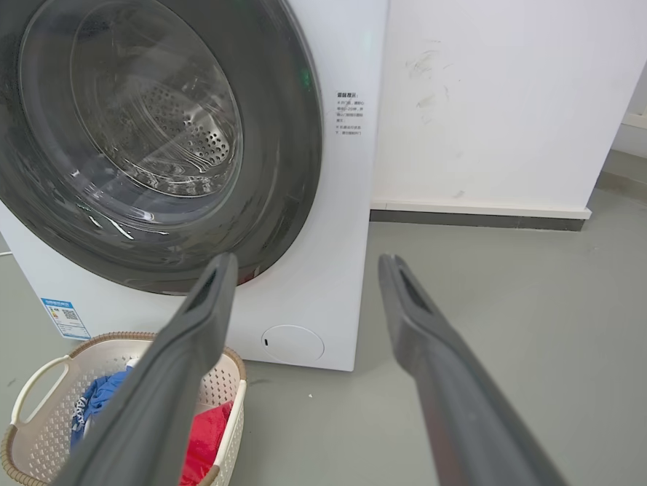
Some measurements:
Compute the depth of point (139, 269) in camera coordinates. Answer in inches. 20.8 inches
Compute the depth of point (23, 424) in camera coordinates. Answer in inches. 17.9 inches
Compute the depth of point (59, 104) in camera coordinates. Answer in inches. 18.8 inches
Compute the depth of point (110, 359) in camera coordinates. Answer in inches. 23.1 inches
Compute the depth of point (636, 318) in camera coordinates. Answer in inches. 32.8 inches
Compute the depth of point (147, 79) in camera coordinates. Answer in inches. 17.8 inches
